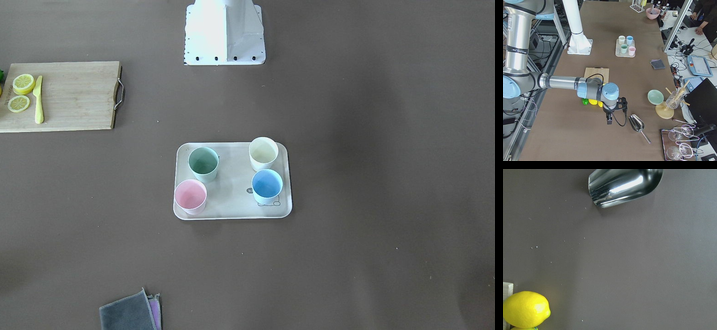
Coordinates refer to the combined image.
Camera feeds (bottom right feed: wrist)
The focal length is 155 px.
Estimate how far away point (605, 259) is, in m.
0.336
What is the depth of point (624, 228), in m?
0.333
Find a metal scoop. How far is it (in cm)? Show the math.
Location: (623, 184)
Endpoints: (588, 188), (654, 188)
Span in the image = 654 - 588 = 66 px
Actual span ≈ 13.2 cm
Distance = focal length · actual span / span in the image = 155 · 13.2 / 66 = 31.0 cm
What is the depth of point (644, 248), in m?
0.336
